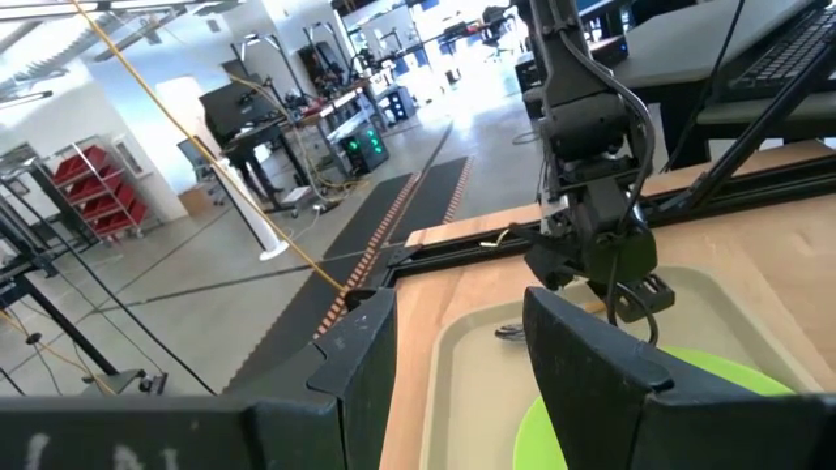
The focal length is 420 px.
alignment offset from the gripper axis to the tray at (483, 392)	63 mm to the right, 286 mm down
the tray at (483, 392) distance from lens	500 mm
